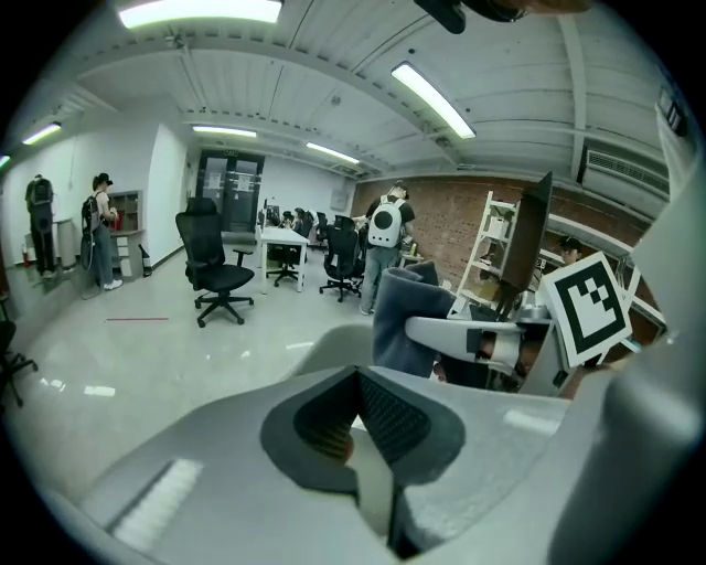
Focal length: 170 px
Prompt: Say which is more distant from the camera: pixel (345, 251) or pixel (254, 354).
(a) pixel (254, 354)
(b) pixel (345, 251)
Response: (b) pixel (345, 251)

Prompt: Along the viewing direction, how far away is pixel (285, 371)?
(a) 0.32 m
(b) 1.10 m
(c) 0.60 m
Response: (b) 1.10 m

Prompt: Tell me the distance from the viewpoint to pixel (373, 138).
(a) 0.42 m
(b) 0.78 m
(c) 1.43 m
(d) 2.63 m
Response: (d) 2.63 m

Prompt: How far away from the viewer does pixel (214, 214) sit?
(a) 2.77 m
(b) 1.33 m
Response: (b) 1.33 m

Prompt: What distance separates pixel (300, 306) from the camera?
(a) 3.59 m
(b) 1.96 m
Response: (b) 1.96 m

